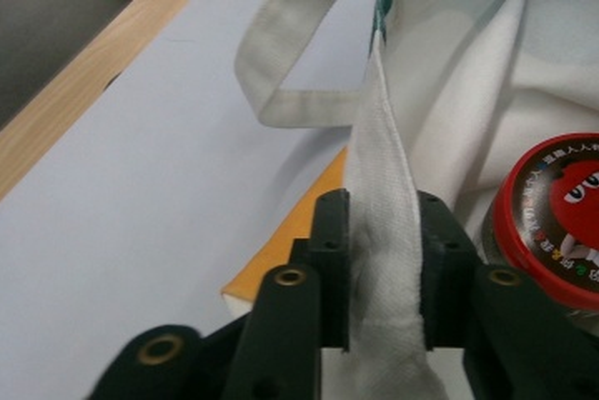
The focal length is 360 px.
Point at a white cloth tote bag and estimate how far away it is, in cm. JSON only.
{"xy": [499, 74], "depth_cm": 16.7}
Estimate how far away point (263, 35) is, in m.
0.17
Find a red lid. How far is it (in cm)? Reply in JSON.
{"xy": [593, 207], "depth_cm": 12.3}
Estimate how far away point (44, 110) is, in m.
0.33
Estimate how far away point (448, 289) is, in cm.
7.7
